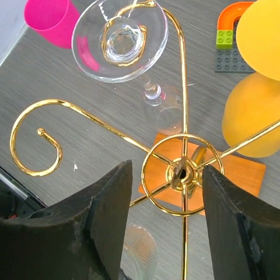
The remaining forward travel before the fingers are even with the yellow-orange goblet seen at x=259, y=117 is 3.4 in.
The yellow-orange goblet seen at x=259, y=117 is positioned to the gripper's right.
